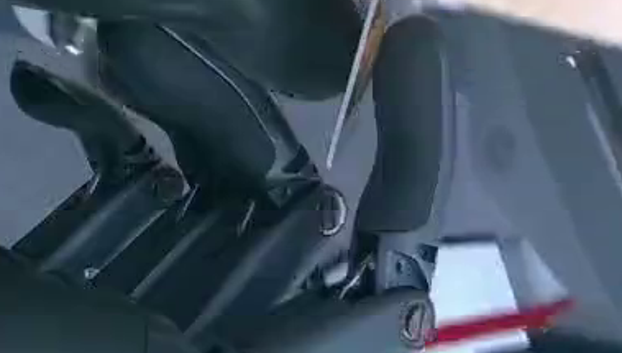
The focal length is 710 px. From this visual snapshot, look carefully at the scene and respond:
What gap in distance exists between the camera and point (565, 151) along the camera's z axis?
1.398 meters

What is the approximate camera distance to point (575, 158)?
4.581 ft

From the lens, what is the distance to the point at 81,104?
154 mm

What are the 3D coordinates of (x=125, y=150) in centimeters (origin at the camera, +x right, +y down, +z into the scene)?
(-3.8, -0.6, 15.2)

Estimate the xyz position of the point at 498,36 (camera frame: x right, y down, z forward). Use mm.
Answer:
(405, -301, 1496)

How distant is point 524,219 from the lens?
1412mm

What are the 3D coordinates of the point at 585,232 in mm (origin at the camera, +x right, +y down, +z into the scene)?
(519, 105, 1301)

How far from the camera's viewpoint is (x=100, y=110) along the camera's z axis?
15.4 cm

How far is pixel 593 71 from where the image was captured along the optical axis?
2009 mm

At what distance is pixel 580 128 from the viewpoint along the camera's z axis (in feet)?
4.748

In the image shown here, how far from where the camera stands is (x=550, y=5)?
0.542m

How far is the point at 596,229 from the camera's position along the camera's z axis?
1315 millimetres
